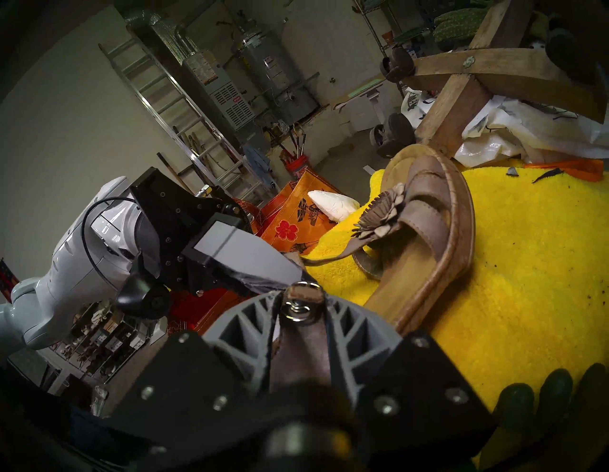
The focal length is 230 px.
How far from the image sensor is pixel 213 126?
2664 millimetres

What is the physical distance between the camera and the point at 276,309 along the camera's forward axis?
0.325 feet

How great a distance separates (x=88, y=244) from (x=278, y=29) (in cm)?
396.9

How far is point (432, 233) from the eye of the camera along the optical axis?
12.0cm

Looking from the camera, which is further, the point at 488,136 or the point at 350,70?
the point at 350,70

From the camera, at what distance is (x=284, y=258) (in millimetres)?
134

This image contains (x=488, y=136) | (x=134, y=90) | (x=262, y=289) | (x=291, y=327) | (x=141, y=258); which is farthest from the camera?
(x=134, y=90)

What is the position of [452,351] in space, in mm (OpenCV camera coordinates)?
(89, 72, 122)

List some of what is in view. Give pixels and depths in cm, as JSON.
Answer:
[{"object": "little metal buckle", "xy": [298, 311], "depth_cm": 10.7}, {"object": "yellow towel", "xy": [527, 263], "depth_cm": 12.9}]

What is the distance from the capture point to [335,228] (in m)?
0.29

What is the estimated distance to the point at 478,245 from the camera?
0.16 meters

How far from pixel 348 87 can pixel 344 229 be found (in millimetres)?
3314

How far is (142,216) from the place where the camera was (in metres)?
0.20

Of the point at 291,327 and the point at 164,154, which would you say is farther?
the point at 164,154

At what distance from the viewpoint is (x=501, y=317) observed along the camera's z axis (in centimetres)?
11.7

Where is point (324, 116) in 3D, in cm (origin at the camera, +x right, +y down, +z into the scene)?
(33.7, -165.4, 328.8)

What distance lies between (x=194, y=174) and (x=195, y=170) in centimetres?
6.4

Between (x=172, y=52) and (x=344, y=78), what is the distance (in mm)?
2184
